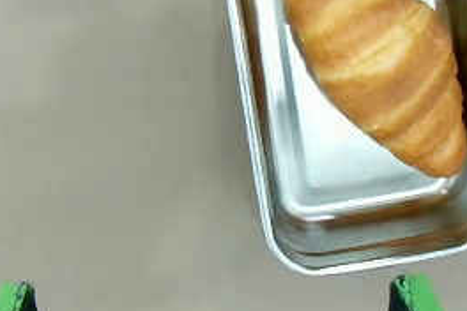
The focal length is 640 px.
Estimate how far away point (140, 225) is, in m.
0.37
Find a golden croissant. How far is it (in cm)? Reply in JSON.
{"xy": [379, 57], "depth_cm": 29.3}
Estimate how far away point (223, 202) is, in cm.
36.6
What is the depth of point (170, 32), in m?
0.35
